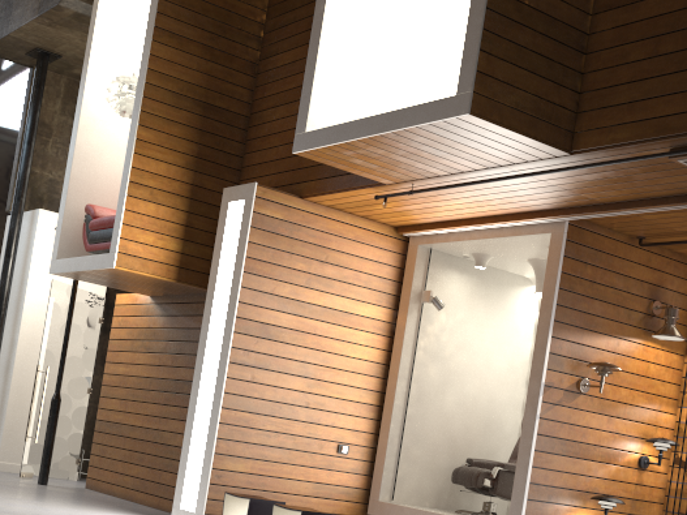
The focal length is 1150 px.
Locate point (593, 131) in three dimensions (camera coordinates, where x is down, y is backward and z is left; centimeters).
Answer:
(-81, -777, -164)

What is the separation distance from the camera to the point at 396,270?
1114 centimetres

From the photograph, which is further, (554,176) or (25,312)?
(25,312)

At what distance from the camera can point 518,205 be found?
9528 mm

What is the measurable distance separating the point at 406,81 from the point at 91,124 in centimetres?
415

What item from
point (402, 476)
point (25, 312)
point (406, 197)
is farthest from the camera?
point (25, 312)

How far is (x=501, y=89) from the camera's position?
755 centimetres

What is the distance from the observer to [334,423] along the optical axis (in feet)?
34.9

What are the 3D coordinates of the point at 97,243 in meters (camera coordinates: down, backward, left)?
(-0.14, -11.58, 2.46)

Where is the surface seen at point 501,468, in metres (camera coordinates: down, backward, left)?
(1.93, -10.45, -1.45)

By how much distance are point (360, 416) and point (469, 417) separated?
1.23 meters

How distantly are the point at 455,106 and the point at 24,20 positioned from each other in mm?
7557

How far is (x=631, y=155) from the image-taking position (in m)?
7.71

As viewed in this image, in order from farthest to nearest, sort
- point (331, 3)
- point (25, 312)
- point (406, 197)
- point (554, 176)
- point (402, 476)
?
point (25, 312) → point (402, 476) → point (406, 197) → point (331, 3) → point (554, 176)

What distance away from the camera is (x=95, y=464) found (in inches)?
507

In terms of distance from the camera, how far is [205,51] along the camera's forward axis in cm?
1139

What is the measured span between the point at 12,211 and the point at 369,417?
5.68m

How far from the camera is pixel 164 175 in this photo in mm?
11065

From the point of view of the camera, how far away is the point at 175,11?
11.2 m

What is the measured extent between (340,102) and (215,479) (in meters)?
3.37

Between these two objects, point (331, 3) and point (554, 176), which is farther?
point (331, 3)

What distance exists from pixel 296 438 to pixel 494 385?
2311 millimetres

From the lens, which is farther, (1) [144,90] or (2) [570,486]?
(1) [144,90]
